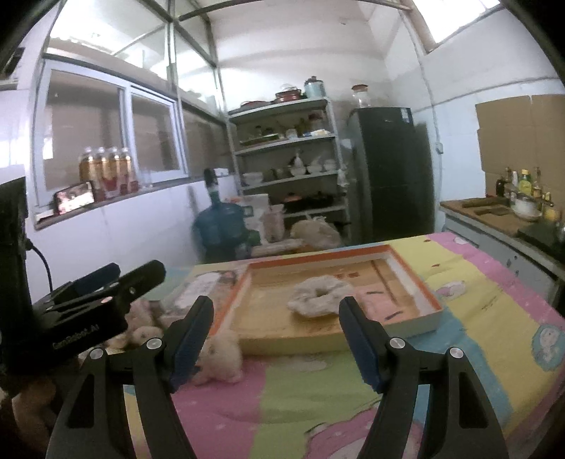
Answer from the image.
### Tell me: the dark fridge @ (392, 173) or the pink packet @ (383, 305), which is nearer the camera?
pink packet

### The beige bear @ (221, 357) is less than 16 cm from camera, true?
Nope

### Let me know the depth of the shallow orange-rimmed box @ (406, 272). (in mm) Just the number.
324

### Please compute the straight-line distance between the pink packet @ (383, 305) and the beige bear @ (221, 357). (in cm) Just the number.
21.5

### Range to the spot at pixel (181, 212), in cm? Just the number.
100.6

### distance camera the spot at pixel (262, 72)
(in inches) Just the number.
76.1

